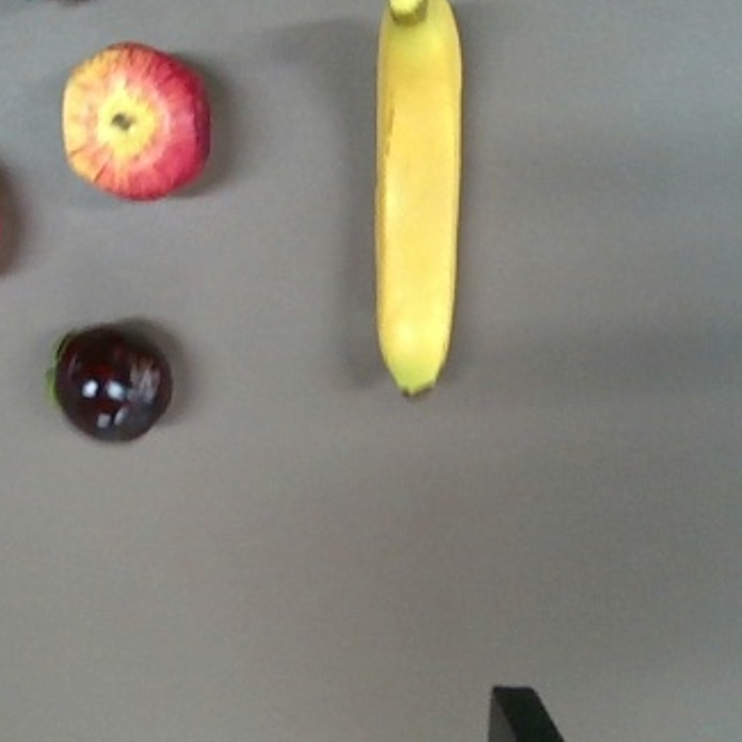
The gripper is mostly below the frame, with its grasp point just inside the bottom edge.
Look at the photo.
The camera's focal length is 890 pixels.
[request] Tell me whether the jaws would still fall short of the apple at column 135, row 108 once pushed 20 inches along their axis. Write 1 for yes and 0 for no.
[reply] 0
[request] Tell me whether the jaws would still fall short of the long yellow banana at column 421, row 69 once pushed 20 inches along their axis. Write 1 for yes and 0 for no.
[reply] 0
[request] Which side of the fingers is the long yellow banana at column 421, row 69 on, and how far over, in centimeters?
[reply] right by 7.0 centimeters
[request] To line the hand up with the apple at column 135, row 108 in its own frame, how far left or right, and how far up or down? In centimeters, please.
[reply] left by 5.5 centimeters; up by 16.9 centimeters
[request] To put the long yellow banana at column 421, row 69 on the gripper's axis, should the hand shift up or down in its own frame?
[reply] up
